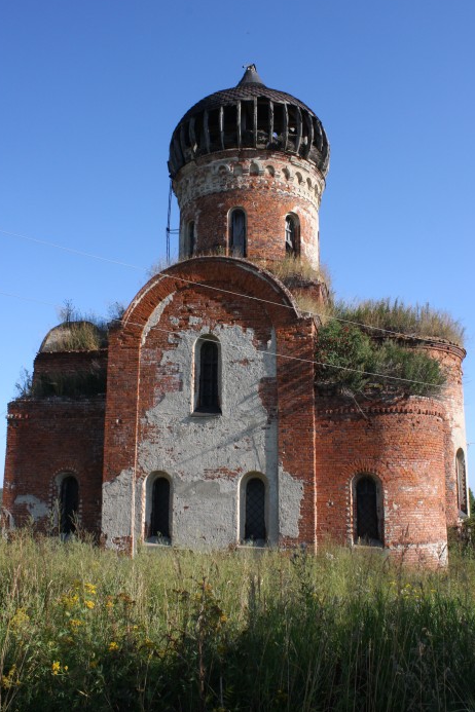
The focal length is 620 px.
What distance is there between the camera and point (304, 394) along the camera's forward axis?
13172mm

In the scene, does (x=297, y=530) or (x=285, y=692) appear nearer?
(x=285, y=692)

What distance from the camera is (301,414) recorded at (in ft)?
42.8

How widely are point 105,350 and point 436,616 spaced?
39.0 feet

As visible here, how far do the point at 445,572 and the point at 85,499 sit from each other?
869 centimetres

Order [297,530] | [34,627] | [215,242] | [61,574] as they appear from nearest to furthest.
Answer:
[34,627], [61,574], [297,530], [215,242]

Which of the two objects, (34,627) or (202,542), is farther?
(202,542)

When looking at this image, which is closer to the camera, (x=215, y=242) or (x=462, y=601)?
(x=462, y=601)

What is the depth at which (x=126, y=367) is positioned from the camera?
1427 centimetres

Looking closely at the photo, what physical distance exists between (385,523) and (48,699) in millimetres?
8868

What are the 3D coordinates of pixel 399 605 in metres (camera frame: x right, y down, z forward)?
(1.30, 2.01, 5.06)

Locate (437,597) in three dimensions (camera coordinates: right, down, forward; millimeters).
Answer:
(1837, 2218, 5767)

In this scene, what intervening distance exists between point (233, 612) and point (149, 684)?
1587mm

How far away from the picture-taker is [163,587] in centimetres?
748

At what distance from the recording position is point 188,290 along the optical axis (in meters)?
14.5

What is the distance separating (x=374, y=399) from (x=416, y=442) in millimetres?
1226

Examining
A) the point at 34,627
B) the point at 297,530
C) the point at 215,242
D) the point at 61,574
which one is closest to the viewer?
the point at 34,627

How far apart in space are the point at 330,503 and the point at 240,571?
186 inches

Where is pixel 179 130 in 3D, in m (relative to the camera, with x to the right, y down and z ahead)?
(-1.80, -6.98, 19.18)

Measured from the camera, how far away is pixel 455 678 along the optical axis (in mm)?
4686

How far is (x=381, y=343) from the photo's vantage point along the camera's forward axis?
15427 millimetres

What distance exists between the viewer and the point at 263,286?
45.9ft

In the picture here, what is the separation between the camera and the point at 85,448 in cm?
1454
